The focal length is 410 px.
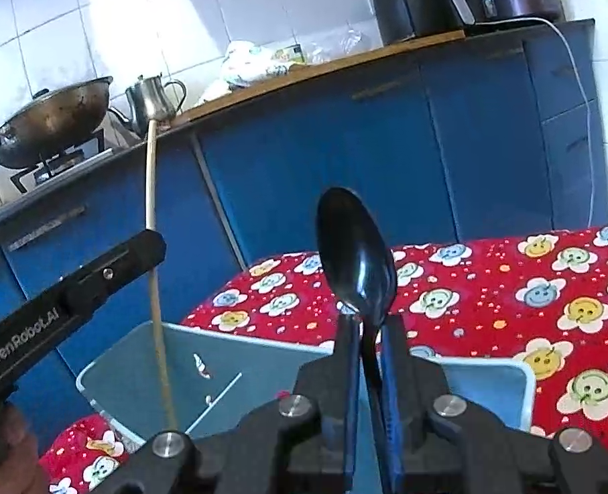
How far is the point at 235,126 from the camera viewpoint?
2.138 feet

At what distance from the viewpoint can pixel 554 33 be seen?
0.880m

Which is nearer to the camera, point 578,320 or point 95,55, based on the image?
point 578,320

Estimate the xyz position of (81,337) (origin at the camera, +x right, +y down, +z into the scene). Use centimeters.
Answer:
(-38.9, 15.8, 62.6)

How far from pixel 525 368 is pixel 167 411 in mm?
180

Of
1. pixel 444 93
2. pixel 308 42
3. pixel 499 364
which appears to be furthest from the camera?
pixel 308 42

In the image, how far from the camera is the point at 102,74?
0.961 m

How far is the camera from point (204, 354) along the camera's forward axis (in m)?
0.197

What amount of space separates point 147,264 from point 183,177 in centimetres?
47.8

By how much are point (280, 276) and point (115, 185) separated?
327mm

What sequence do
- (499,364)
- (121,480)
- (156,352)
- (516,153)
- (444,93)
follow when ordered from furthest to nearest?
(516,153) > (444,93) > (156,352) > (499,364) > (121,480)

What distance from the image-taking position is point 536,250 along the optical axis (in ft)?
1.070

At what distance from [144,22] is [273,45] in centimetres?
39.6

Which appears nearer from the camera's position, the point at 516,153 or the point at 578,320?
the point at 578,320

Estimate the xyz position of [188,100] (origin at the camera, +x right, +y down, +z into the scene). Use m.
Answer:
(-0.333, -0.400, 1.073)

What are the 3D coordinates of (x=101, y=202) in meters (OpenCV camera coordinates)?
(-0.324, -0.066, 0.596)

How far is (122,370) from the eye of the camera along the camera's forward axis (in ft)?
0.650

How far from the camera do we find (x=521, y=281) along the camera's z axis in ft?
0.986

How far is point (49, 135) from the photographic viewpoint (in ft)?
2.221

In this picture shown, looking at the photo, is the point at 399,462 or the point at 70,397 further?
the point at 70,397

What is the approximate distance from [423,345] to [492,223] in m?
0.771

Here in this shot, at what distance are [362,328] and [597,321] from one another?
0.683ft

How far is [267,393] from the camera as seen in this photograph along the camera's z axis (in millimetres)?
180
